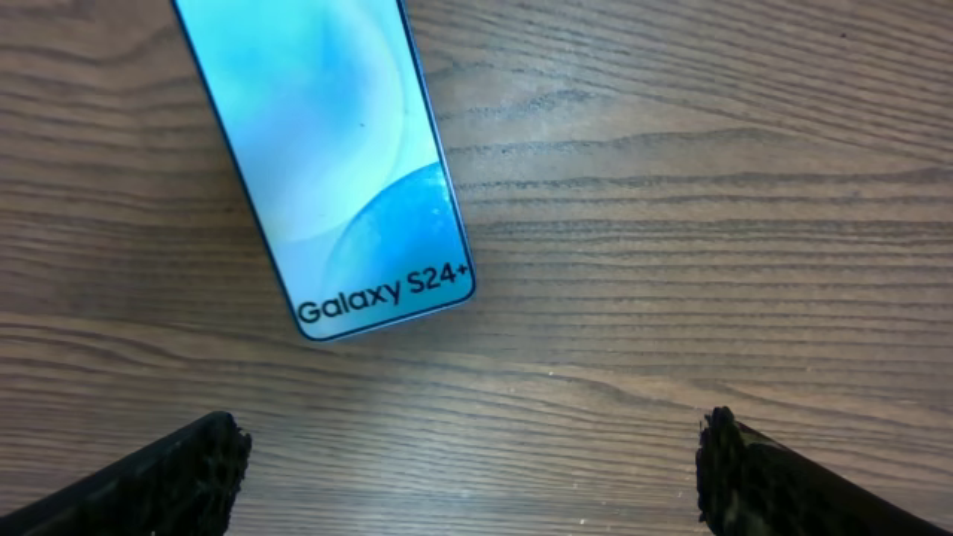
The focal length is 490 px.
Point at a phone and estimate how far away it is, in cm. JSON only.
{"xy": [308, 61], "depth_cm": 16.9}
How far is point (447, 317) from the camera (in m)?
0.210
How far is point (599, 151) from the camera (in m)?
0.201
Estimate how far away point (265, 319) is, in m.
0.199
